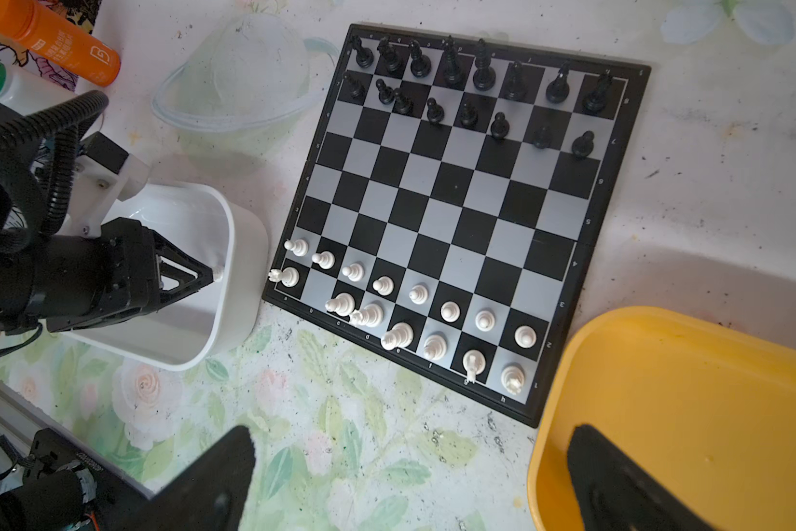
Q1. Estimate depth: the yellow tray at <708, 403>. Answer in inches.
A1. 9.4 in

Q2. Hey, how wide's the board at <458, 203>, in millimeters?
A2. 280 mm

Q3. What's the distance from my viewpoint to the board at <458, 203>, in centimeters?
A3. 29.1 cm

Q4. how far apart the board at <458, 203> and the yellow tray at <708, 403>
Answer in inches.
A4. 9.2 in

